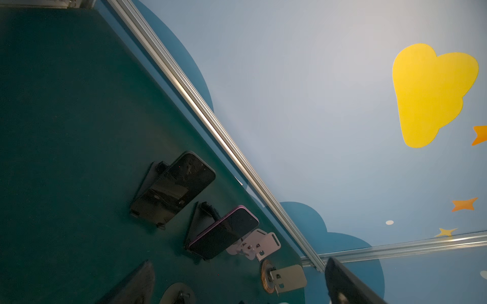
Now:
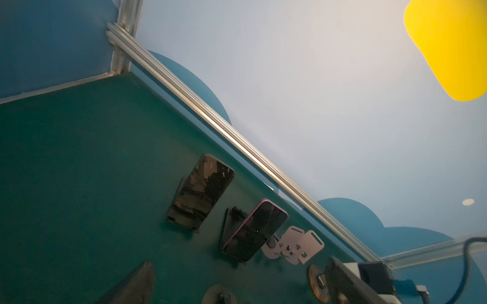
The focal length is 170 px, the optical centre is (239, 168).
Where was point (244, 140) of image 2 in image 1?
[225, 133]
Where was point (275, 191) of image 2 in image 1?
[244, 186]
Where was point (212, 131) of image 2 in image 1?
[191, 113]
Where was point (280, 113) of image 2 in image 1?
[267, 114]
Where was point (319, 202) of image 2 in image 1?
[281, 203]
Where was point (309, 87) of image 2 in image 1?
[299, 98]
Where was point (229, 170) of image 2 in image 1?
[211, 173]
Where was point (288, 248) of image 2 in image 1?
[249, 246]
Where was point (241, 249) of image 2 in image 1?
[207, 249]
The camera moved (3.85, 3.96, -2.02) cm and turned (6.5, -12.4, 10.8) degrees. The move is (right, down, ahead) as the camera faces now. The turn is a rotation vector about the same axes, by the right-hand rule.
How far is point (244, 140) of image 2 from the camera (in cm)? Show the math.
Match in image 1: (225, 133)
Lens distortion: small
With the camera's turn undone = (225, 133) rotated by (-6.5, 12.4, -10.8) degrees = (257, 152)
Parallax in x = 257 − 244 = 13 px
Pixels from centre = 257 − 239 = 18 px
Depth = (focal length × move right − pixels from centre × move ahead) / parallax = (170 × 3.85 − 18 × (-2.02)) / 13 = (654.5 − (-36.36)) / 13 = 690.86 / 13 = 53.1 cm
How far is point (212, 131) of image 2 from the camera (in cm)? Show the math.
Match in image 1: (191, 113)
Lens distortion: small
With the camera's turn undone = (191, 113) rotated by (-6.5, 12.4, -10.8) degrees = (223, 141)
Parallax in x = 223 − 212 = 11 px
Pixels from centre = 223 − 239 = -16 px
Depth = (focal length × move right − pixels from centre × move ahead) / parallax = (170 × 3.85 − (-16) × (-2.02)) / 11 = (654.5 − 32.32) / 11 = 622.18 / 11 = 56.6 cm
